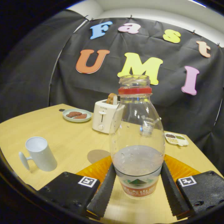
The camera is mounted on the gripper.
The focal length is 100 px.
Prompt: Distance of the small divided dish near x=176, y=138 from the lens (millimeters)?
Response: 497 millimeters

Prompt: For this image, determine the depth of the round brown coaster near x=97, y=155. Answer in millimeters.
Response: 346 millimeters

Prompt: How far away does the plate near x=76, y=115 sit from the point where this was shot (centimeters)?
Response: 67.2 centimeters

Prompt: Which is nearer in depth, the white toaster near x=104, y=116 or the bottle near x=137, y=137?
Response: the bottle

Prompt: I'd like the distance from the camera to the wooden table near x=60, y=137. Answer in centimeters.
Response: 42.1 centimeters

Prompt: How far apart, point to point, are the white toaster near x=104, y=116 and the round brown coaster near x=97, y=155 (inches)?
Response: 8.5 inches

